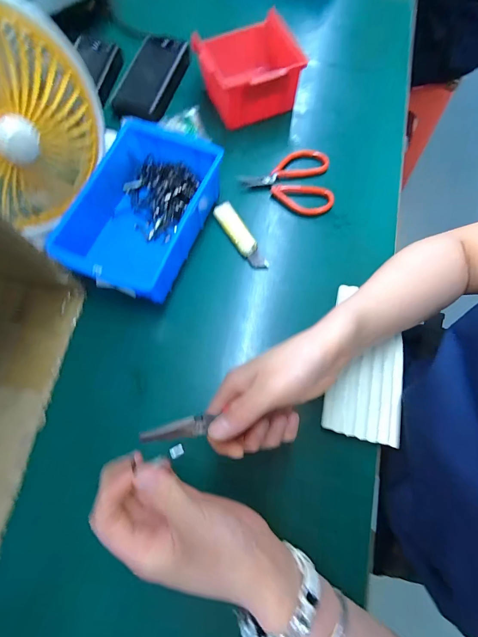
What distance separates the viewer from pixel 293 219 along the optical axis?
0.400m

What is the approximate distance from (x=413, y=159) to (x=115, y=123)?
114.1 centimetres

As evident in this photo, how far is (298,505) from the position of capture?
0.303 metres

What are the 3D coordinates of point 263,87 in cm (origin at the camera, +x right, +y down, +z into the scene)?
(3.2, -30.8, 39.7)

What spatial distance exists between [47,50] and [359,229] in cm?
37.9

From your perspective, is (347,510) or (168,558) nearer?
(168,558)

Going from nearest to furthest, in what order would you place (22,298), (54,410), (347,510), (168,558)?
(168,558) < (347,510) < (54,410) < (22,298)

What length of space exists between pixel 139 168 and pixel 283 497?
438 mm

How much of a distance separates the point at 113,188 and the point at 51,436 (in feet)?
1.020

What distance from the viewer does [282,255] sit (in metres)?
0.387

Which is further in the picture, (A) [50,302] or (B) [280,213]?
(B) [280,213]

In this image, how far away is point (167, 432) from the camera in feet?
0.743

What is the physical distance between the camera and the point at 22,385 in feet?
1.098

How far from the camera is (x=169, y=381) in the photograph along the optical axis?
0.353 meters

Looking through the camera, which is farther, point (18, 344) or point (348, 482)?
point (18, 344)

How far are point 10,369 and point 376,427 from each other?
40.6 centimetres

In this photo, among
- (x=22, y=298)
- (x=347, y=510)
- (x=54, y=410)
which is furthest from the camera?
(x=22, y=298)

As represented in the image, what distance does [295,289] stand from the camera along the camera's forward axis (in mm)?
374

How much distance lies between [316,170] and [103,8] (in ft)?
1.633

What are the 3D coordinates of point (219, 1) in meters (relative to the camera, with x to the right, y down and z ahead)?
(-0.044, -0.692, 0.652)

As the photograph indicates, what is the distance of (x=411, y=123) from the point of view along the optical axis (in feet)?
3.413

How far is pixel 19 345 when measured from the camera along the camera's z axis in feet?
1.142

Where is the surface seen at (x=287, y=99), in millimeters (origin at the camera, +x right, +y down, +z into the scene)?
(72, -322, 438)
